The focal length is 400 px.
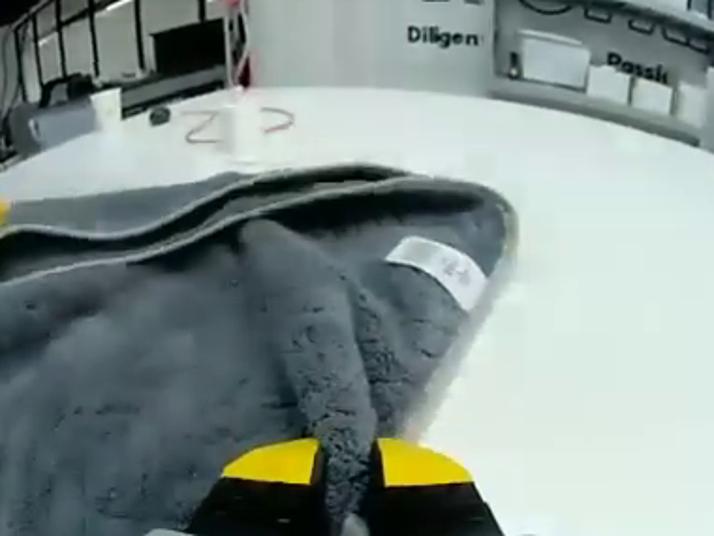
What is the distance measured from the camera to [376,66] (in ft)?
7.83

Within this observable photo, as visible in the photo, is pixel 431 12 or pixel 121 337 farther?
pixel 431 12

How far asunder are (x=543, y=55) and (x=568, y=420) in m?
2.14

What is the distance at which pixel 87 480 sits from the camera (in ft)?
0.33

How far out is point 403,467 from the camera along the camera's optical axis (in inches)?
3.66

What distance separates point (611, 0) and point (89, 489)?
226.5cm

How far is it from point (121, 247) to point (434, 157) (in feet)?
1.10

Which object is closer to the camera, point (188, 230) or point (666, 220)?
point (188, 230)

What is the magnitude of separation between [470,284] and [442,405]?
0.06m

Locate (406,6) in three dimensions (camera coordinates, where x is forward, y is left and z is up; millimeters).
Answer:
(2125, -342, 1656)

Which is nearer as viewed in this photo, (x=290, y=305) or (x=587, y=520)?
(x=587, y=520)

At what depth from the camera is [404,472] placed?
9.0 centimetres

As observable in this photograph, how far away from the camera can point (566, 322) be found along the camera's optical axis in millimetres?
187

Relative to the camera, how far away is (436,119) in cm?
61.2

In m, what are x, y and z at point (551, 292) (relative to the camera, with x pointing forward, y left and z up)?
(0.210, -0.112, -0.014)

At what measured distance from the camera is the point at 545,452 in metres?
0.12

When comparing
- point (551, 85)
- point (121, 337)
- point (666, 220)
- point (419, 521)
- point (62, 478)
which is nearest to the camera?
point (419, 521)

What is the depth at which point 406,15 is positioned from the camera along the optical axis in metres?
2.16

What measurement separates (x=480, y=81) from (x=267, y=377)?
2.53 meters

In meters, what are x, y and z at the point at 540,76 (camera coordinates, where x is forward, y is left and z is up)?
(1.764, -0.981, 0.998)

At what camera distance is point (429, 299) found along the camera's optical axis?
174 mm

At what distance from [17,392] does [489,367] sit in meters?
0.21

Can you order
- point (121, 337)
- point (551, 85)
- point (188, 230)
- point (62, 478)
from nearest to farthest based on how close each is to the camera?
point (62, 478)
point (121, 337)
point (188, 230)
point (551, 85)
